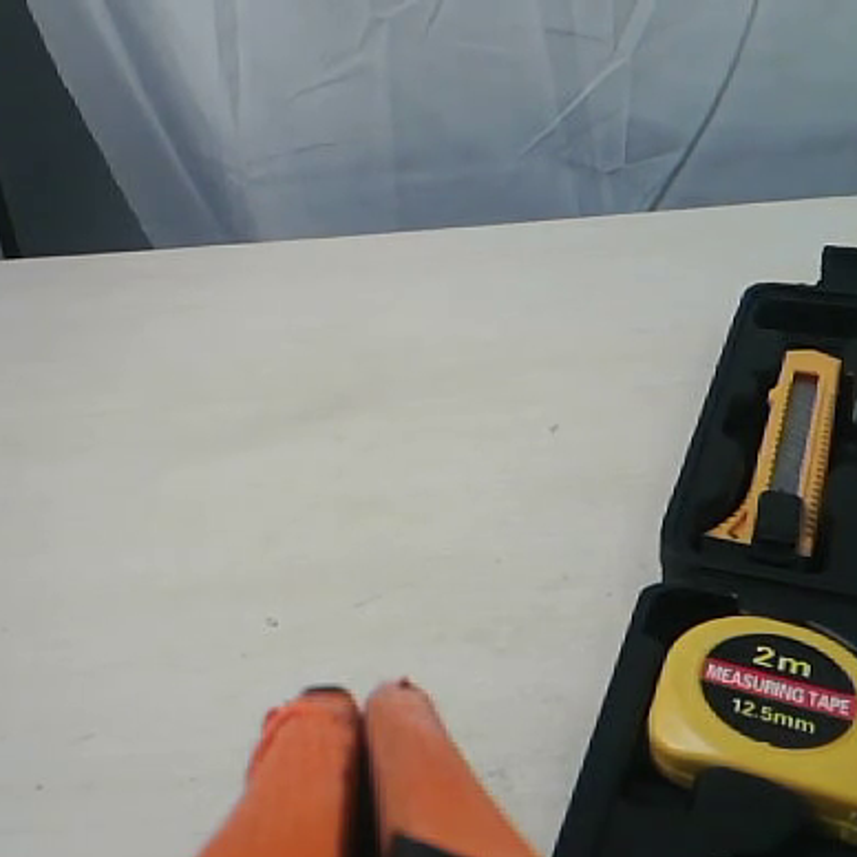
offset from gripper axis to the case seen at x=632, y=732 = 0.082 metres to the right, 0.110 metres down
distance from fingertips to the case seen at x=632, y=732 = 0.222 metres
